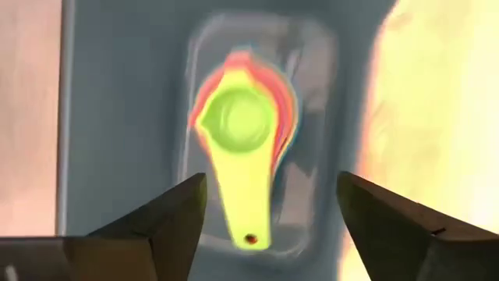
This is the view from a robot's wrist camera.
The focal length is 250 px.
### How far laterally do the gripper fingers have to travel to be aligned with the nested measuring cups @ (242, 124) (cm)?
1.6cm left, roughly.

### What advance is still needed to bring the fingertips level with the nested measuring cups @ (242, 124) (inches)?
I'd say 2.5in.

